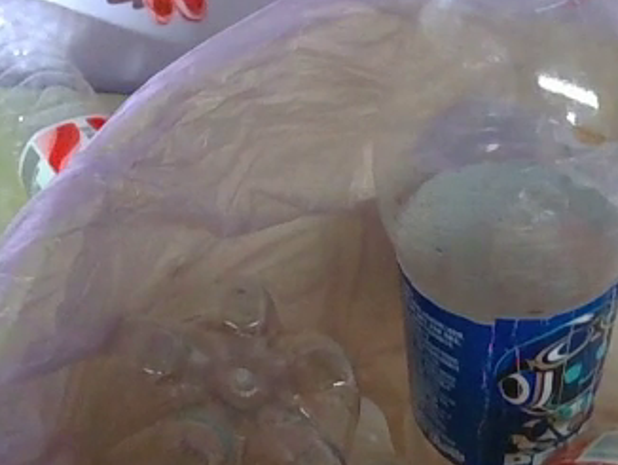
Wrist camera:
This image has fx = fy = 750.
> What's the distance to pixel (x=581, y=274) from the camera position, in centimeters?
Roughly 16.5 cm
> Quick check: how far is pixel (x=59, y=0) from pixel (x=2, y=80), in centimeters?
Roughly 6.6 cm
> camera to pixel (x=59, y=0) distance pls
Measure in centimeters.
Roughly 49.8 cm
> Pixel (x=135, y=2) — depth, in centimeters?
Roughly 51.9 cm
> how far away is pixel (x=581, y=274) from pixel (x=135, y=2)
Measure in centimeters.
Roughly 43.1 cm
